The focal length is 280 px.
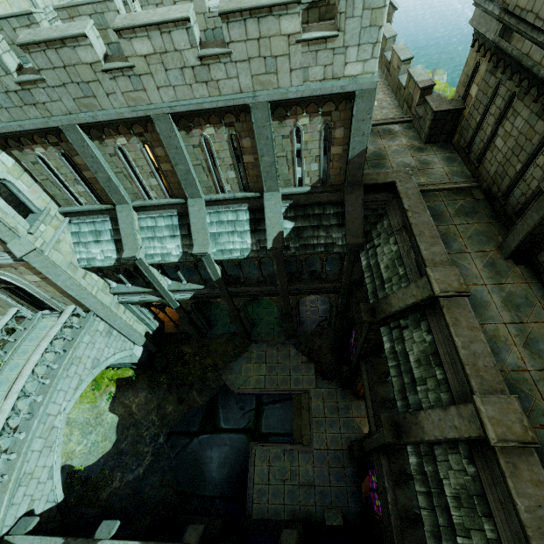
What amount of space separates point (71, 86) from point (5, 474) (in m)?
13.6

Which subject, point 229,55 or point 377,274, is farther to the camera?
point 377,274

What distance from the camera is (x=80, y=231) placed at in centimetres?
1306

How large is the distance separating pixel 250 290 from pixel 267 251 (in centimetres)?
343

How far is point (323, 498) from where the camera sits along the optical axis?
14.1 meters

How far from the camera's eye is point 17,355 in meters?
13.5

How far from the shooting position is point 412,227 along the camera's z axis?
9.50 m

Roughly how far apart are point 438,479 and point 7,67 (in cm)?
1606

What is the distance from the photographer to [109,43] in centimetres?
1033

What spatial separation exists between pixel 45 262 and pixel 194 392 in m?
11.3

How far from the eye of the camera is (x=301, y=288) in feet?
48.9

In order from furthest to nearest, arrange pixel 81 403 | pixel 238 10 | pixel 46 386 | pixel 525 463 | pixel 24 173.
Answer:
pixel 81 403, pixel 46 386, pixel 24 173, pixel 238 10, pixel 525 463

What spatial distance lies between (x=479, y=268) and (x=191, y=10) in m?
11.0

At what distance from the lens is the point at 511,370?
23.4 feet

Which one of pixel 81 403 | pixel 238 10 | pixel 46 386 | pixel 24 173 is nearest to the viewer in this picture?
pixel 238 10

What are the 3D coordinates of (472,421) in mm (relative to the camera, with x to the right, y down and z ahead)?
(4397, 3288, 6117)

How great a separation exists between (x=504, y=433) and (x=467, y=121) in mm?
11763

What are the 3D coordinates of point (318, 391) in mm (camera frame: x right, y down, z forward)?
(2831, 7291, 17079)

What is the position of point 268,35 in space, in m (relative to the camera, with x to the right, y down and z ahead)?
(-0.09, -6.14, 7.33)

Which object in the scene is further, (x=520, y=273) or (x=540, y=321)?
(x=520, y=273)

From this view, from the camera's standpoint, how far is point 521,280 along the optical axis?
8.55 m

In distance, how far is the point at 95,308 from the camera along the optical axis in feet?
46.6

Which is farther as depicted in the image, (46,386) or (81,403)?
(81,403)
